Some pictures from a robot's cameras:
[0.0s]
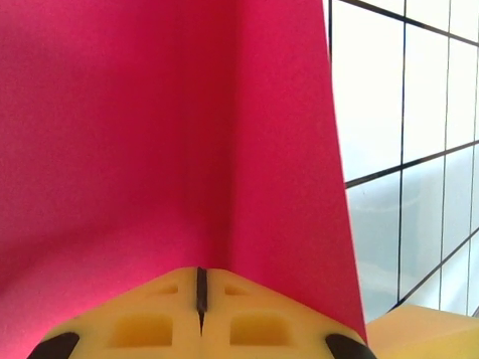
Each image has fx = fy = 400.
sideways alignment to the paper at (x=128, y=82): Left: 22 millimeters
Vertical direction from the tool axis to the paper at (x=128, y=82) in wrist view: Up
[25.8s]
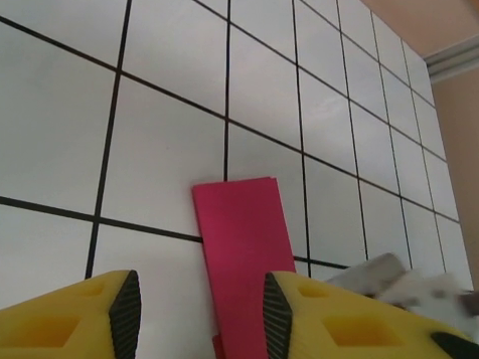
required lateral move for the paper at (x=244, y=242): Right
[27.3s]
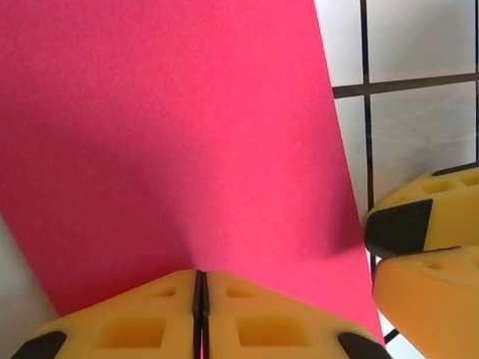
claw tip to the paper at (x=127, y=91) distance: 49 millimeters
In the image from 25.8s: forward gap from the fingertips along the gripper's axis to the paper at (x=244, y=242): 164 millimeters
